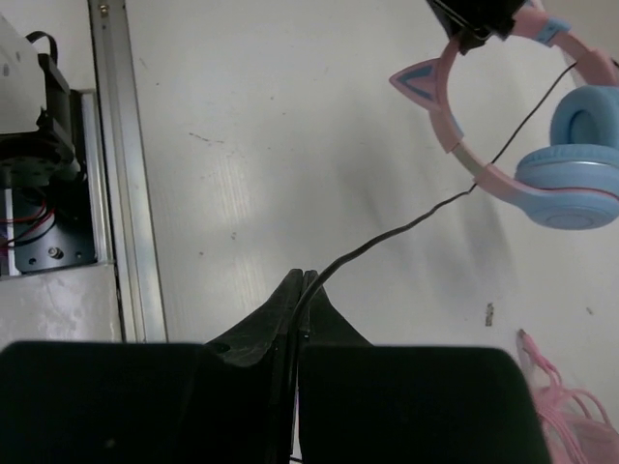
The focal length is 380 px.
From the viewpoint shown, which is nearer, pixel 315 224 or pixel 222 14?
pixel 315 224

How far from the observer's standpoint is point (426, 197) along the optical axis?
0.508m

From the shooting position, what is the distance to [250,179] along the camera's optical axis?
45.2cm

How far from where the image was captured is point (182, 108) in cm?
45.3

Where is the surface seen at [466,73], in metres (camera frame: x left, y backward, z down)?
(-0.231, -0.587, -0.242)

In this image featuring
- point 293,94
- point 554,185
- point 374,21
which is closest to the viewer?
point 554,185

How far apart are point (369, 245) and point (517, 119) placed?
337mm

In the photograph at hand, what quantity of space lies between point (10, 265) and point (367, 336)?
1.216ft

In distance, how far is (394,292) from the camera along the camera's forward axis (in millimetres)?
461

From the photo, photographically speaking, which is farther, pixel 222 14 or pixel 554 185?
pixel 222 14

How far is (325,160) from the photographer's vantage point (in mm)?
484

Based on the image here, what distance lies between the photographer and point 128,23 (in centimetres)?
46.5

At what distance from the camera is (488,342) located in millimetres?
475

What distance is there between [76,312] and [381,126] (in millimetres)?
420

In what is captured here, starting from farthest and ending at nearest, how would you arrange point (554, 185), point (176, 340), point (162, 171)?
point (162, 171) > point (176, 340) > point (554, 185)

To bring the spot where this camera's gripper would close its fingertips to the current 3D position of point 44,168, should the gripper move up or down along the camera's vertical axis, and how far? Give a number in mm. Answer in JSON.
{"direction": "up", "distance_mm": 69}

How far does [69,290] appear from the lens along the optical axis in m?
0.367

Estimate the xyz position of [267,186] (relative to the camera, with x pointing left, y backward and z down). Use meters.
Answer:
(0.060, -0.455, -0.052)

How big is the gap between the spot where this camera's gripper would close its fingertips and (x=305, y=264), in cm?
29.3

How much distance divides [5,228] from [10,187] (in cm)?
6.7

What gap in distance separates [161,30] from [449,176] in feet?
1.385

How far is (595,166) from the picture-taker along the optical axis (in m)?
0.288

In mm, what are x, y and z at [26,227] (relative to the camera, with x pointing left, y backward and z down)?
(287, -369, -2)

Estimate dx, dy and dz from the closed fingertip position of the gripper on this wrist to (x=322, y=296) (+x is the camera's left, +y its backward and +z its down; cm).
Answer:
(-0.7, 3.9, 0.0)

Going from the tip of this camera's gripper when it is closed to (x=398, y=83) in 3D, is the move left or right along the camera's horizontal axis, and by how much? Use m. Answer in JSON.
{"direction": "right", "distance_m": 0.077}

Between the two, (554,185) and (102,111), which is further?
(102,111)

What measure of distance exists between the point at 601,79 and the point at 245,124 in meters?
0.373
